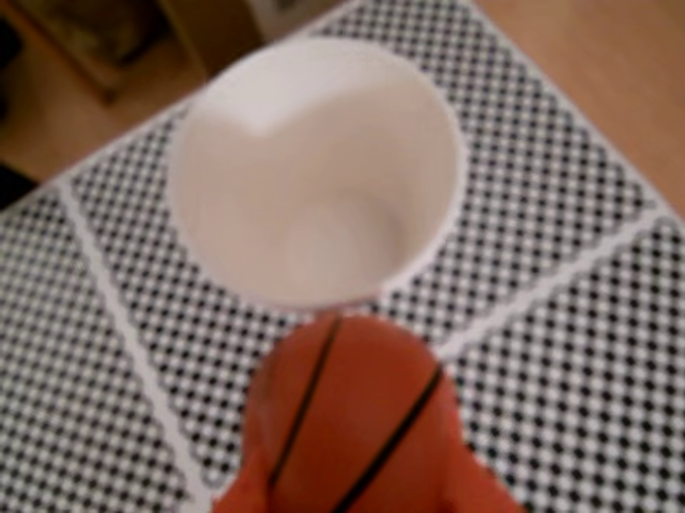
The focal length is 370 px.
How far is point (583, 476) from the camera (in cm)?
16.4
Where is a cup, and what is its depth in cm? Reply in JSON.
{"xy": [315, 176], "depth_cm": 15.9}
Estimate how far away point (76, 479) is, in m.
0.194
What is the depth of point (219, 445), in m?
0.185
